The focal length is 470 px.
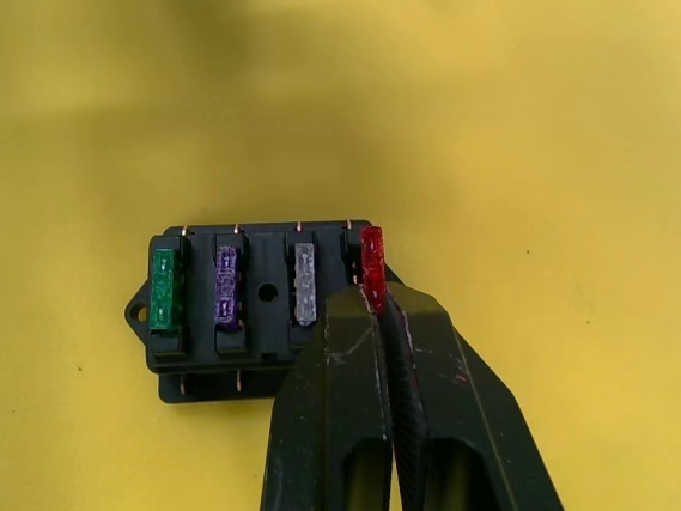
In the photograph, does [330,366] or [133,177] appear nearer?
[330,366]

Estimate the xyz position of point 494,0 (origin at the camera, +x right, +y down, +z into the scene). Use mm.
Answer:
(60, -99, 181)

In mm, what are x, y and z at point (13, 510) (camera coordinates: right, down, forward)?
(-86, 67, 119)

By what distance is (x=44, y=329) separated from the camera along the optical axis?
0.433 ft

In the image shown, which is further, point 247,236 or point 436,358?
point 247,236

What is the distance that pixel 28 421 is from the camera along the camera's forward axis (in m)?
0.125

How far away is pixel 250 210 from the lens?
0.491 feet

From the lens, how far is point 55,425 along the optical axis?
0.412 feet

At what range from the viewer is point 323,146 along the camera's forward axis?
158 millimetres

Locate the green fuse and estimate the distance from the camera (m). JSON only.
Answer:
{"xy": [165, 290], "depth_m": 0.118}

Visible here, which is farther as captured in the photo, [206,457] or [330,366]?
[206,457]

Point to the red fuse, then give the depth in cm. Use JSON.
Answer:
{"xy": [371, 253], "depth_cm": 10.5}

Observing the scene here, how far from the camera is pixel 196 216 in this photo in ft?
0.482

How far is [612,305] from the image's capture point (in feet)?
0.496

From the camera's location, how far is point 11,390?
0.416 ft

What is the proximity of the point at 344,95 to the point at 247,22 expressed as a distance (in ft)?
0.148

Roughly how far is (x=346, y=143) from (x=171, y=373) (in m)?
0.091

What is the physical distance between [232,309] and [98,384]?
4.8 cm
